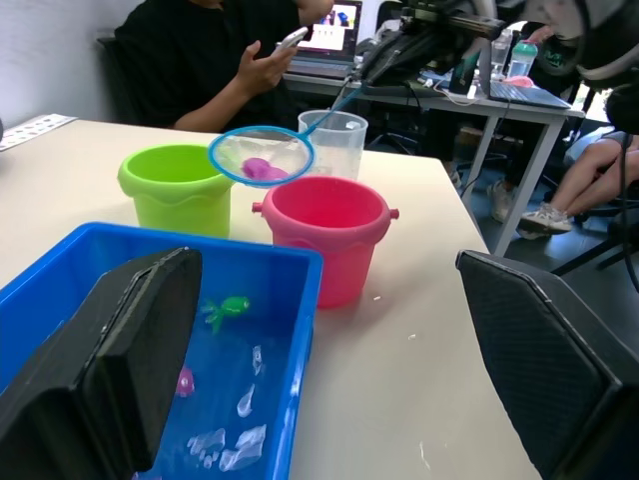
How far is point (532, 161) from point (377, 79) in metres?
1.149

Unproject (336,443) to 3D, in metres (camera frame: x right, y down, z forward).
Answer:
(0.011, 0.124, 0.235)

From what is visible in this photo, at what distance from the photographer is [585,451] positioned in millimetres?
60

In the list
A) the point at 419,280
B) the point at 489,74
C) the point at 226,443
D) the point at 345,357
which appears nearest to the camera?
the point at 226,443

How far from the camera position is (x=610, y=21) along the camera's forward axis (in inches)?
11.59

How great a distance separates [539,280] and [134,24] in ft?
3.332

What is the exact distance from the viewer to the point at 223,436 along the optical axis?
222 millimetres

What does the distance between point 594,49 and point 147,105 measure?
2.888 ft

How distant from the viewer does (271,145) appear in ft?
1.034

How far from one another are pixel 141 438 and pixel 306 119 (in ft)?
1.402

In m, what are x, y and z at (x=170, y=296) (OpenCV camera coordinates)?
(-0.029, 0.011, 0.075)

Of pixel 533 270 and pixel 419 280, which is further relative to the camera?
pixel 419 280

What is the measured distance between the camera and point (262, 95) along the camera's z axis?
94.1 cm

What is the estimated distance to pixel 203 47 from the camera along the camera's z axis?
0.907 meters

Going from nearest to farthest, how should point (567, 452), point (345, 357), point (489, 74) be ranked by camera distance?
point (567, 452)
point (345, 357)
point (489, 74)

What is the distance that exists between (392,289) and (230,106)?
2.244 ft

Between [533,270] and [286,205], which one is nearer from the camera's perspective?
[533,270]

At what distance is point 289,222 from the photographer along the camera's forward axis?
0.291 m

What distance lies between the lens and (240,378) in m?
0.257

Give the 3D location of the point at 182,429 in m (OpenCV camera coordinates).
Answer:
(-0.079, 0.110, 0.223)

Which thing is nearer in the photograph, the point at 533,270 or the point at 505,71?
the point at 533,270

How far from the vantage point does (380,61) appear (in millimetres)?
307

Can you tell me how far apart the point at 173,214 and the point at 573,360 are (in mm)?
329
